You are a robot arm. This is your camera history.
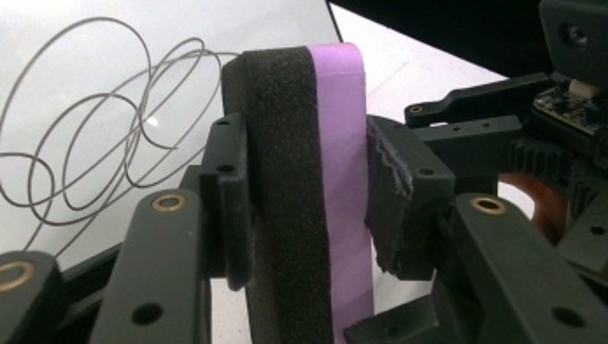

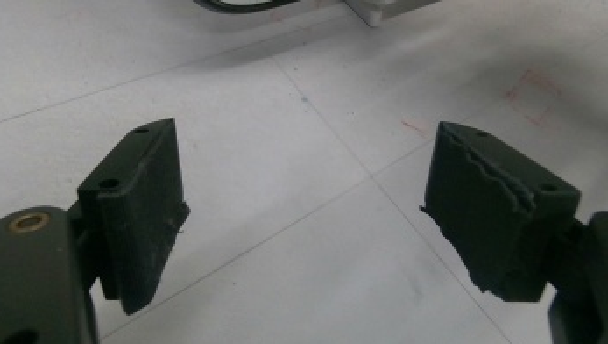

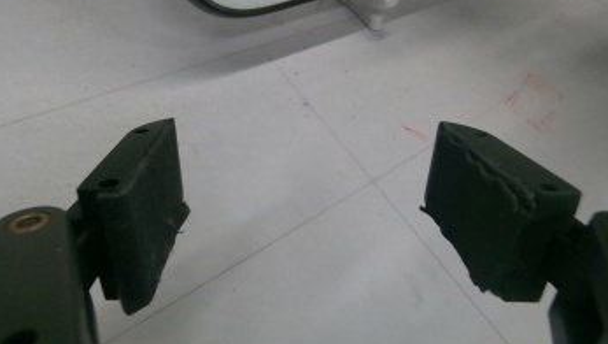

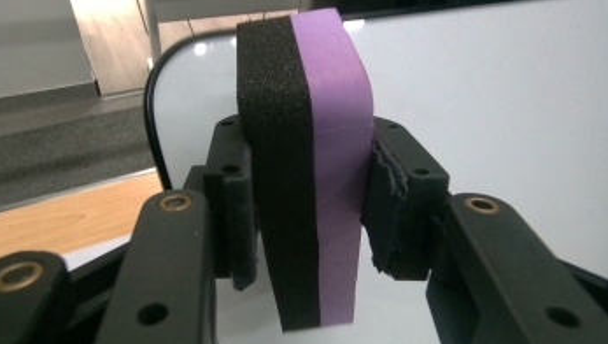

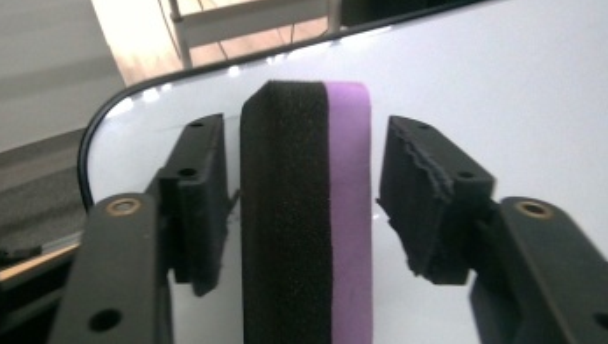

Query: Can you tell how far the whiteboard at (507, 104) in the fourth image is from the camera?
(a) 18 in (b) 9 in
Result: (b) 9 in
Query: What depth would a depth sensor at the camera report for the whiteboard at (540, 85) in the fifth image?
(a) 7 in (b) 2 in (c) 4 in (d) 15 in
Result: (a) 7 in
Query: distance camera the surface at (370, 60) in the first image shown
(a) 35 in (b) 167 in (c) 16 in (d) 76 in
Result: (c) 16 in
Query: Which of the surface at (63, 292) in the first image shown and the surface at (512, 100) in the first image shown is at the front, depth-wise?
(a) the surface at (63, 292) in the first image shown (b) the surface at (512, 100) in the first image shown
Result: (a) the surface at (63, 292) in the first image shown
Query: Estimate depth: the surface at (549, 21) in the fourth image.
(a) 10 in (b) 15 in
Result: (a) 10 in
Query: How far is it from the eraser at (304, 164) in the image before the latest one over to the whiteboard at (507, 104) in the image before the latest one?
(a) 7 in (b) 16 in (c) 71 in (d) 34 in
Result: (a) 7 in
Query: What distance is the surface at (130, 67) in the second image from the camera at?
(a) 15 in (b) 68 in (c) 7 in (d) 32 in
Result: (c) 7 in
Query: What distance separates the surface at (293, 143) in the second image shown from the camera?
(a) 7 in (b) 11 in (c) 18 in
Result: (a) 7 in
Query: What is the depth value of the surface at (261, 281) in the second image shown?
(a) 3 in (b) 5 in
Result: (b) 5 in
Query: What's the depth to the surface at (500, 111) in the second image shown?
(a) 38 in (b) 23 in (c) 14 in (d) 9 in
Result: (d) 9 in
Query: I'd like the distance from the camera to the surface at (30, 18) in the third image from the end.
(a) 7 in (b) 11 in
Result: (a) 7 in
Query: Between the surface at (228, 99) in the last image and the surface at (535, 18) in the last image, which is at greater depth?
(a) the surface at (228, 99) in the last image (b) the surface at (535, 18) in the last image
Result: (b) the surface at (535, 18) in the last image
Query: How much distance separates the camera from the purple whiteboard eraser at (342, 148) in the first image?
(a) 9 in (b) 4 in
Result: (b) 4 in
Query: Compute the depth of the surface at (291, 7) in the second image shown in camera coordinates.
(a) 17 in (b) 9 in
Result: (b) 9 in
